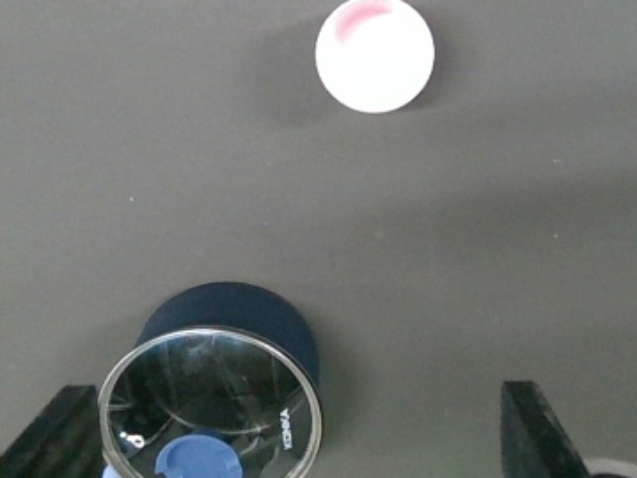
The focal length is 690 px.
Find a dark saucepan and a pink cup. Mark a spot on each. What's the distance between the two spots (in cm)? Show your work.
Dark saucepan: pixel (217, 418), depth: about 52.8 cm
Pink cup: pixel (375, 54), depth: about 45.5 cm
Offset across the image: about 29.3 cm
Depth offset = 52.8 - 45.5 = 7.3 cm
Straight-line distance = sqrt(offset across the image^2 + depth offset^2) = sqrt(29.3^2 + 7.3^2) = 30.2 cm
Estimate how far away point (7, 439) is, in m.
0.622
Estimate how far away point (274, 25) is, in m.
0.516
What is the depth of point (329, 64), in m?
0.451
